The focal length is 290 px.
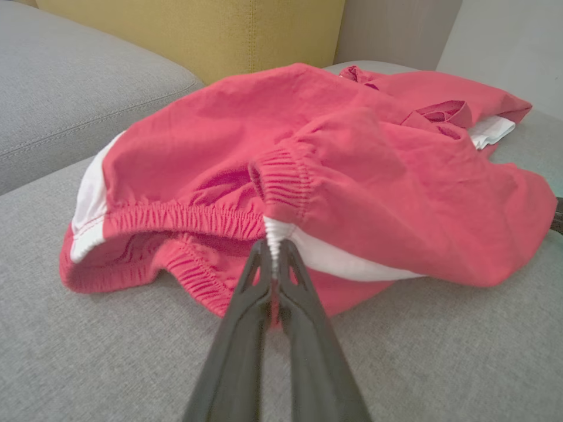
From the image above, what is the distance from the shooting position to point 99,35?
665 mm

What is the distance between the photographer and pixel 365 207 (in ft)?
0.353

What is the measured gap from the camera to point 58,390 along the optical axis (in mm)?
123

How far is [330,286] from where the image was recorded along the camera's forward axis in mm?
125

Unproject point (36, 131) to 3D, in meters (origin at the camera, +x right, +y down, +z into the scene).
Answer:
(-0.322, -0.105, 0.361)

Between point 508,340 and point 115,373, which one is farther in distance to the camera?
point 508,340

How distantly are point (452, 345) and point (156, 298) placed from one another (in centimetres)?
16.9

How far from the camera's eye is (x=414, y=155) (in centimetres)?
16.6

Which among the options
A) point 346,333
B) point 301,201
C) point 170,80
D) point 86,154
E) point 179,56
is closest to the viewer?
point 301,201

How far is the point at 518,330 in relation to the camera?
17.0 cm

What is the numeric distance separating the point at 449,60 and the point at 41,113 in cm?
89.3

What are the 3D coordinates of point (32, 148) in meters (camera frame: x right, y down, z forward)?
(-0.319, -0.081, 0.351)

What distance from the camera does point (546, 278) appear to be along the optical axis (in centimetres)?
20.3

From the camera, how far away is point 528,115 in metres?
0.419

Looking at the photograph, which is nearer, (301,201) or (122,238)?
(301,201)

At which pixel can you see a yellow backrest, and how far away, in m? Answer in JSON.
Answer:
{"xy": [191, 30], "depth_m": 0.544}

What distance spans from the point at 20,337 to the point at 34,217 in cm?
10.5

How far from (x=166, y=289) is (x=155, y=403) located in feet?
0.194
